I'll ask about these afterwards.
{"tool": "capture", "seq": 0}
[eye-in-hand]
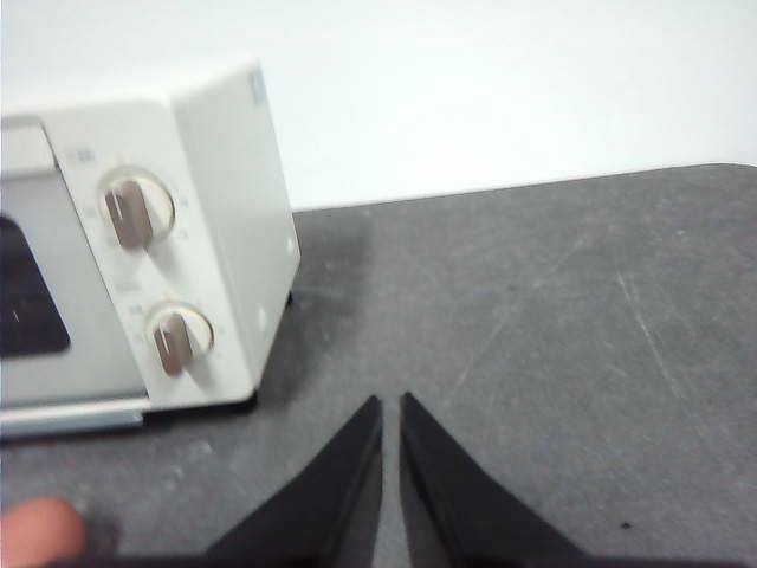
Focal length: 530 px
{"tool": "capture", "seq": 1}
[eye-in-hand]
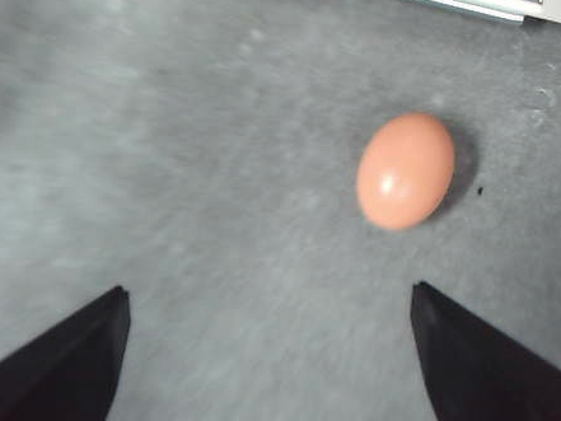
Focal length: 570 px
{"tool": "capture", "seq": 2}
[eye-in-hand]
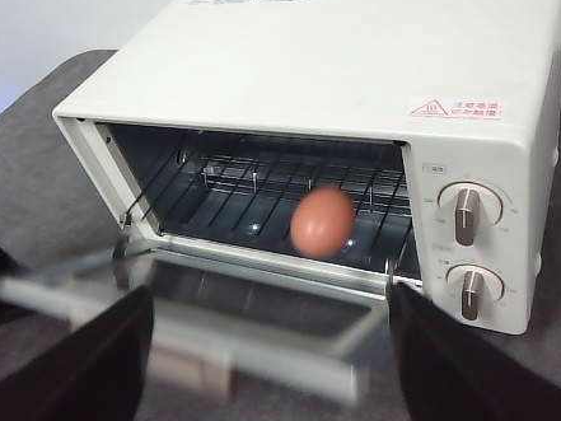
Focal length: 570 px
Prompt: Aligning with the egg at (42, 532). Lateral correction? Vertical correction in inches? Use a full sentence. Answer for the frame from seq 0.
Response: Pointing the fingers straight at the egg at (42, 532) calls for a shift of 6.3 inches to the left and 4.8 inches down.

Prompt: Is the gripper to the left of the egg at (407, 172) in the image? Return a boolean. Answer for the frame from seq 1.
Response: true

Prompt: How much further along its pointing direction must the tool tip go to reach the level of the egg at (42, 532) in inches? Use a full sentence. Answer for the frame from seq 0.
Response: Moving straight along its axis, the tool tip reaches the level of the egg at (42, 532) after 3.2 inches.

